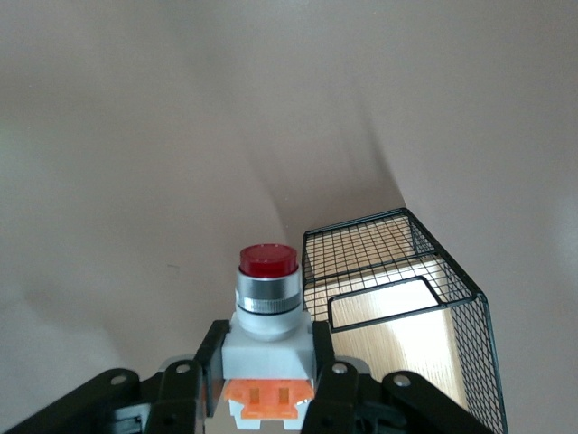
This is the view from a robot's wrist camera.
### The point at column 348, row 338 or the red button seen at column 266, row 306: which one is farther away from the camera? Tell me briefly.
The point at column 348, row 338, it's more distant.

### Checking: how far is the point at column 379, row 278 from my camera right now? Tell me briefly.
Roughly 35.9 centimeters from the viewpoint.

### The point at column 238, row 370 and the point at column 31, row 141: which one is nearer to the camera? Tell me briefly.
The point at column 238, row 370 is nearer the lens.

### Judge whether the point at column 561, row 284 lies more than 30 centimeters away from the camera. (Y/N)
Y

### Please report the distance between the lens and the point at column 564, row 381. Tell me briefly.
58.5 centimeters or so.

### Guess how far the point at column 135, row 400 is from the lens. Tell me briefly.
That's 10.7 centimeters.

